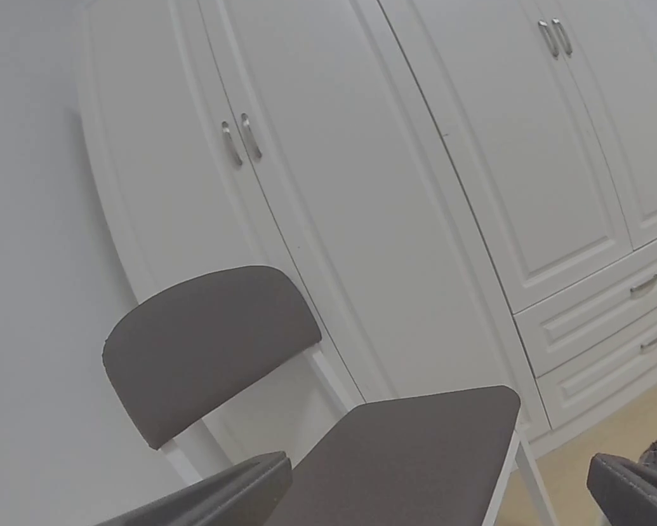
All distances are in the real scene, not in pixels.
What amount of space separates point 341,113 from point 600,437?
3.481ft

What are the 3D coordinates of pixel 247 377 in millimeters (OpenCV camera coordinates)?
(-145, 191, 563)

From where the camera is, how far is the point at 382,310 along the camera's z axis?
709mm

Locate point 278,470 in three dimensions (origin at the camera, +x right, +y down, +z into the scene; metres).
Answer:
(-0.017, 0.058, 0.086)

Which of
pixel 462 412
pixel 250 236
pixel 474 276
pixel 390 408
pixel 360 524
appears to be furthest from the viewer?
pixel 250 236

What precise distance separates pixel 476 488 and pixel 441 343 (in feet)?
1.42

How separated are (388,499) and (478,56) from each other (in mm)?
880

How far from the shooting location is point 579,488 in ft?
1.67

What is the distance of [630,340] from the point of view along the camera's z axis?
61.9 cm

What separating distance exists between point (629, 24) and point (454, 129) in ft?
2.26

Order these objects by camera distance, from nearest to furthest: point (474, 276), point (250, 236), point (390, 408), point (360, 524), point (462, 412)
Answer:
1. point (360, 524)
2. point (462, 412)
3. point (390, 408)
4. point (474, 276)
5. point (250, 236)

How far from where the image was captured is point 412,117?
0.68m

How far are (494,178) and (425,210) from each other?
17.5 centimetres

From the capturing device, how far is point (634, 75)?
0.58 meters

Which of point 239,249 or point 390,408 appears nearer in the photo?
point 390,408

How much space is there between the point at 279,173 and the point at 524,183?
54.3cm

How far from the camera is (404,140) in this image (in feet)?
2.24

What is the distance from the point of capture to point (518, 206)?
25.79 inches

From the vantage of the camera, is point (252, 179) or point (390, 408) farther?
point (252, 179)

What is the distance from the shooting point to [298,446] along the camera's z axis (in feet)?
2.46

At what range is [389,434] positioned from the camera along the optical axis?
0.48m

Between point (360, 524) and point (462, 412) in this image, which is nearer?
point (360, 524)

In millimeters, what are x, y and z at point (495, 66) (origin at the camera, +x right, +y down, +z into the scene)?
(355, -476, 645)
